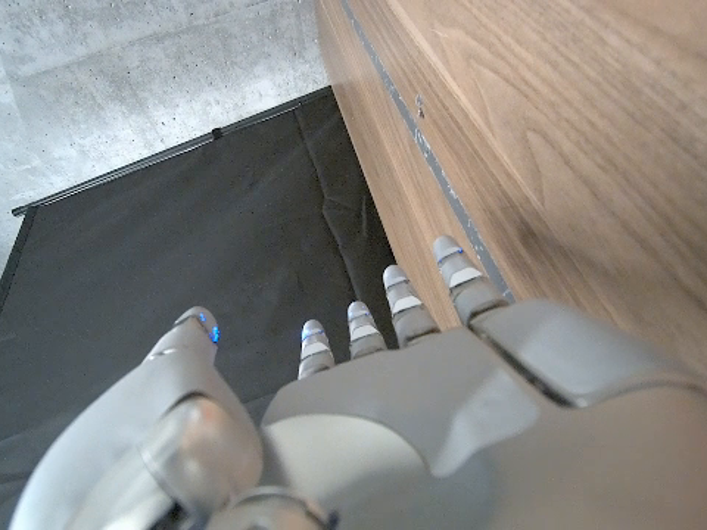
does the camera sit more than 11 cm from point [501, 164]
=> yep
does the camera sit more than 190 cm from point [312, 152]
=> nope
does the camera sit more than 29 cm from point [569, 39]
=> nope
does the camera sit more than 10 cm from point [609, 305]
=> yep
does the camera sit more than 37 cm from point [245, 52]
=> yep
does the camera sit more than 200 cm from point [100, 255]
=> nope
